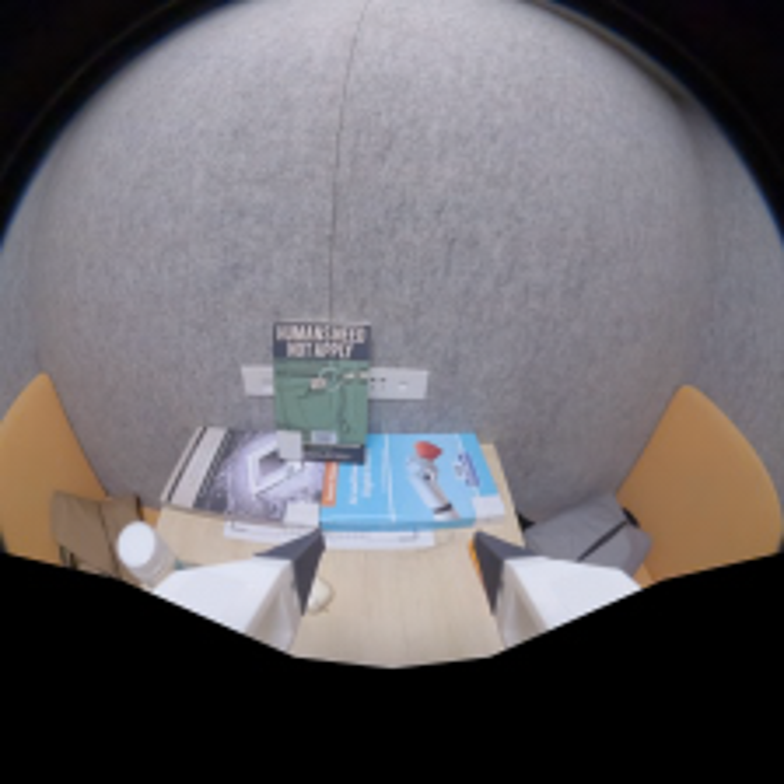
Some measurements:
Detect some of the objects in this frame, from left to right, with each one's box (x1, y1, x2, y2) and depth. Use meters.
gray book: [161, 427, 326, 528], 0.412 m
white paper: [224, 522, 434, 550], 0.357 m
white power outlet: [242, 364, 427, 399], 0.473 m
green book: [273, 322, 371, 462], 0.419 m
white paper: [276, 430, 304, 462], 0.444 m
white paper: [284, 500, 318, 528], 0.372 m
blue robotics book: [318, 434, 504, 532], 0.437 m
white paper: [472, 497, 504, 522], 0.396 m
gray bag: [525, 494, 651, 578], 0.495 m

